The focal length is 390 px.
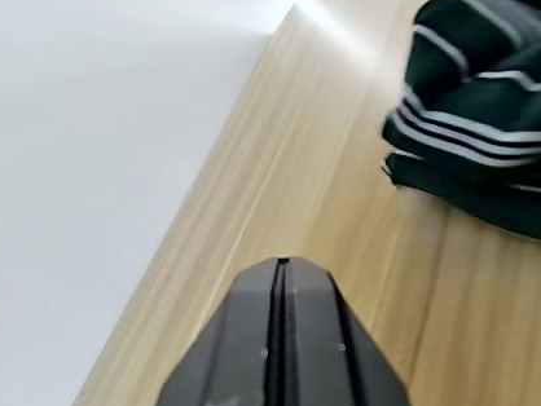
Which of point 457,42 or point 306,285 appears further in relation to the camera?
point 457,42

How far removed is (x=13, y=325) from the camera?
0.562 metres

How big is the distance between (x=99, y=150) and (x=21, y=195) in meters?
0.131

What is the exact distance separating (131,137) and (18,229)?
0.221 m

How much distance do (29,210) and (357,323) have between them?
0.647 metres

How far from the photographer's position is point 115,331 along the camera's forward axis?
51.3 centimetres

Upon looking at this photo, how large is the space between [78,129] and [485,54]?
0.636 metres

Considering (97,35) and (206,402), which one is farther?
(97,35)

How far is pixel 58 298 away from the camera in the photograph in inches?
23.25

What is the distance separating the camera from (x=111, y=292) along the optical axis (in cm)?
62.3

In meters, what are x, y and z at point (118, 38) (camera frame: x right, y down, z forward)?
(-0.257, -0.278, 0.686)

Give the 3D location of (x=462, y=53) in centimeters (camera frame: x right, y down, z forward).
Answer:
(6.7, -5.2, 13.9)

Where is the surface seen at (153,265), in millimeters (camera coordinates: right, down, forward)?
(-154, 83, 513)

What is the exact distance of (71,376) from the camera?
1.894 ft

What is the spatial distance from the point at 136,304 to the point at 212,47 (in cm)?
50.8

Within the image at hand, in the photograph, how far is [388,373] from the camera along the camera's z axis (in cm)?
6.1

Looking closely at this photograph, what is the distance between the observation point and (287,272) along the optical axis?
8.5cm

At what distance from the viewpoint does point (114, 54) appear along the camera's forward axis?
68.1cm

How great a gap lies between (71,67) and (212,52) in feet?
0.811

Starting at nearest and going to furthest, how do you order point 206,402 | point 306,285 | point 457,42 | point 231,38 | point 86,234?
point 206,402 → point 306,285 → point 457,42 → point 86,234 → point 231,38

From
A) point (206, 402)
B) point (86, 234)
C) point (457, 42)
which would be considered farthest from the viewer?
point (86, 234)

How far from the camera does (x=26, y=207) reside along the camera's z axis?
594 mm

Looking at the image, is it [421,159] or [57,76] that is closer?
[421,159]
